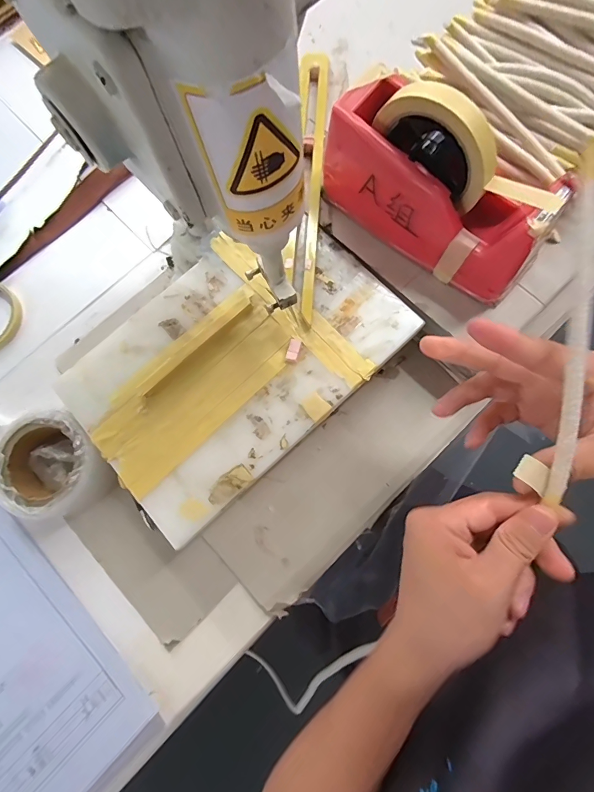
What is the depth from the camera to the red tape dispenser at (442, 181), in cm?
31.8
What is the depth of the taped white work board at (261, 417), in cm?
36.8
